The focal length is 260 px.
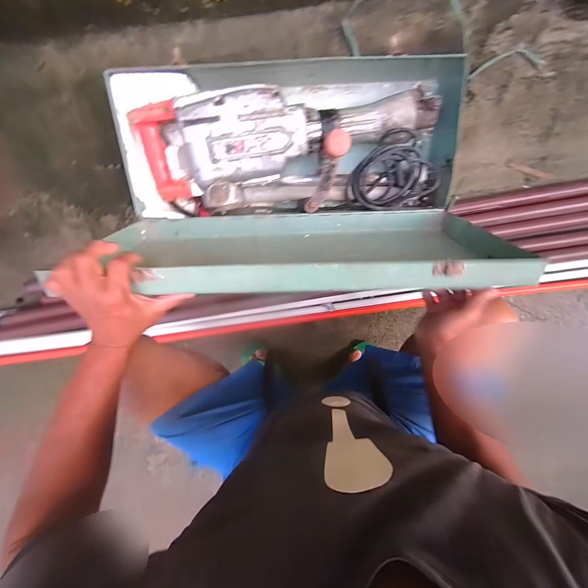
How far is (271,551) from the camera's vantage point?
17.3 centimetres

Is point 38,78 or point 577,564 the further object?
point 38,78

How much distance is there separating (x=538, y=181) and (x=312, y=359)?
2.470ft

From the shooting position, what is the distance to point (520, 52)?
586 millimetres

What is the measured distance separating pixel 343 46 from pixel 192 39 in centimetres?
33.7

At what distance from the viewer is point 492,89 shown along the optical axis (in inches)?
23.36

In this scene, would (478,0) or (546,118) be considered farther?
(546,118)

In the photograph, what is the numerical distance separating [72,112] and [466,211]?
1.018 m

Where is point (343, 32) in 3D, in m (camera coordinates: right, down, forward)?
(0.108, -0.566, 0.561)

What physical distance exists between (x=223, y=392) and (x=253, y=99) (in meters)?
0.563

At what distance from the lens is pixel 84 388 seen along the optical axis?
0.338 metres

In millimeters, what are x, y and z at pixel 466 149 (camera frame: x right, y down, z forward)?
(433, -360, 647)

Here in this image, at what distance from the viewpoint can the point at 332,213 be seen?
0.588 metres

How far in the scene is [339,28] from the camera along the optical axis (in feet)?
1.851

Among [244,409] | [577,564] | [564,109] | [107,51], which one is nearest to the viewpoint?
[577,564]

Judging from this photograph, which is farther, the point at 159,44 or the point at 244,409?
the point at 159,44

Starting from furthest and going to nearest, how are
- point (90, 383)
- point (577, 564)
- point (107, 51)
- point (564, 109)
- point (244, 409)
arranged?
point (564, 109) > point (107, 51) > point (244, 409) > point (90, 383) > point (577, 564)

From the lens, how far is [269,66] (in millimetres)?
611

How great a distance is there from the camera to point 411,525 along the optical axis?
17.8 cm

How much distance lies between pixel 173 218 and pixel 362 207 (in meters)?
0.448

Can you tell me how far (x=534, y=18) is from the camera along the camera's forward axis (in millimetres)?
569

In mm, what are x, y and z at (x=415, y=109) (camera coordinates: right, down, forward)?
(248, -376, 529)

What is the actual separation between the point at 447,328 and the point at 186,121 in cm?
60.4
